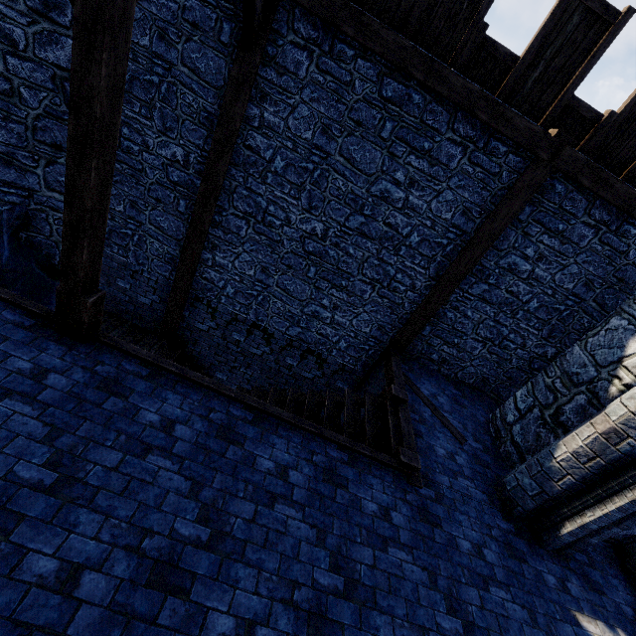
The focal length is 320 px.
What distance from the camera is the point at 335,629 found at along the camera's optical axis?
9.84ft

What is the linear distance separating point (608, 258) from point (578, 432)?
12.1 ft

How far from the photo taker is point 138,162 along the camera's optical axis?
20.4 feet

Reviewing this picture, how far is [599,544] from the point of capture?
570cm

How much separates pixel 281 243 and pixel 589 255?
20.0 ft

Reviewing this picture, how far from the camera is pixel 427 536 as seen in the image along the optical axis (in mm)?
4223

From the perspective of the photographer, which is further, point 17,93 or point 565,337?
point 565,337

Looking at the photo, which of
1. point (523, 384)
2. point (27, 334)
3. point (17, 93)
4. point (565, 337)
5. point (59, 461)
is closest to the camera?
point (59, 461)

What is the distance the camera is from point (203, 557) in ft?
9.71

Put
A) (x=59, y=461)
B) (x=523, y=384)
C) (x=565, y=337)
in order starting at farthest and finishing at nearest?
(x=523, y=384) > (x=565, y=337) > (x=59, y=461)

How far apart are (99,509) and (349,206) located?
5.76m

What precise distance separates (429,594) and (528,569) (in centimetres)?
199

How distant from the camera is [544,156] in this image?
211 inches

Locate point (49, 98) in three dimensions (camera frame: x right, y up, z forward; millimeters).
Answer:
(-3791, 3090, 4484)

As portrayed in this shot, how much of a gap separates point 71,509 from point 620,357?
758 centimetres

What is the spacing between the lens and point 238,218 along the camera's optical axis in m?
6.57

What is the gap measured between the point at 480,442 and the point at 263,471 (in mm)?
4745

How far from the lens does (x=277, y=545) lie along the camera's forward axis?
333cm

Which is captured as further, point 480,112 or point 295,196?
point 295,196

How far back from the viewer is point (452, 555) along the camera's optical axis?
4172 millimetres

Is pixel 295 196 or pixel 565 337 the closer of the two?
pixel 295 196

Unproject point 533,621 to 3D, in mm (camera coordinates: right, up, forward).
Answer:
(2686, -3791, 3971)

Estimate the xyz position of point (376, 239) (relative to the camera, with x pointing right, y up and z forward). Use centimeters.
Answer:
(119, 159, 648)
